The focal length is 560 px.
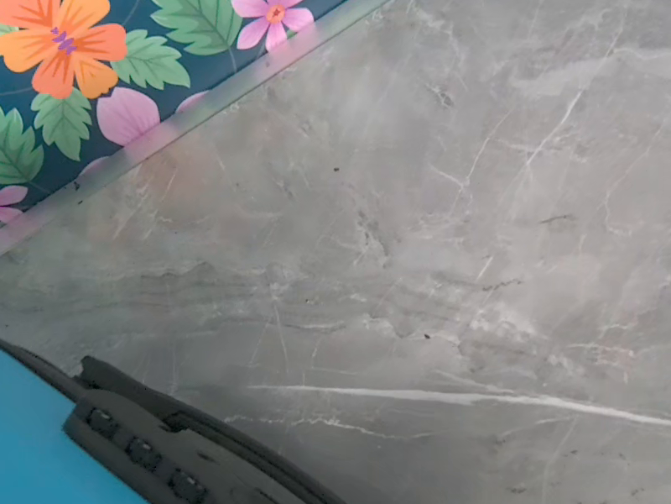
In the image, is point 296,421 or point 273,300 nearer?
point 296,421

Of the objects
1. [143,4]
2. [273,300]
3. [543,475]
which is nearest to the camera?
[543,475]

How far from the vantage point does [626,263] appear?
291 millimetres

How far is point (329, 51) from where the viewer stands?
0.385m

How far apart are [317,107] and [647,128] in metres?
0.188

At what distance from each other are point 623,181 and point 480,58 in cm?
10.9

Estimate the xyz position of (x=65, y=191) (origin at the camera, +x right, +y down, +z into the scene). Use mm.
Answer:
(-205, -40, 422)

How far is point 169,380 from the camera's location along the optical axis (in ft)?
1.072

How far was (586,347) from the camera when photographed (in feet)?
0.918

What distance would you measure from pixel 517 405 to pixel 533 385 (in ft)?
0.040

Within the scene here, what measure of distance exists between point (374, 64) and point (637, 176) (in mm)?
166

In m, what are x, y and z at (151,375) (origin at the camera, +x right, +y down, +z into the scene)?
(-0.113, 0.071, 0.331)

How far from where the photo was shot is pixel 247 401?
0.310 m

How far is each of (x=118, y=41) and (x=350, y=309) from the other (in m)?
0.217

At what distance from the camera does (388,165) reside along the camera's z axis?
345 mm

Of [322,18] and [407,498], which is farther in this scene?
[322,18]

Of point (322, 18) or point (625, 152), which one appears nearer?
point (625, 152)

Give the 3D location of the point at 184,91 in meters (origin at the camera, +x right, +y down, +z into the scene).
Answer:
(-0.111, -0.104, 0.416)

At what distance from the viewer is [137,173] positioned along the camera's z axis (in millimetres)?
388

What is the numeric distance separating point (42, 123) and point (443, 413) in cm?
31.3

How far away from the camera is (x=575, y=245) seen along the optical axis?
0.300 metres

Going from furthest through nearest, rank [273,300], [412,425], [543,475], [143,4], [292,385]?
[143,4] > [273,300] > [292,385] > [412,425] > [543,475]

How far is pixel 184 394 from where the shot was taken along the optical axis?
321 millimetres
